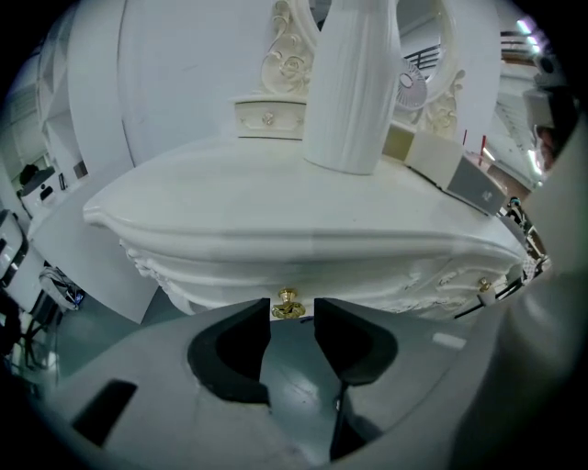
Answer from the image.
the surface at <365, 165> camera depth: 12 cm
depth separation the surface at <197, 160> to the surface at <184, 127>: 22 cm
the surface at <419, 206> to the surface at <344, 307> depth separation: 3 cm
the surface at <254, 309> camera depth: 7 cm
range to the surface at <361, 205>: 9 cm
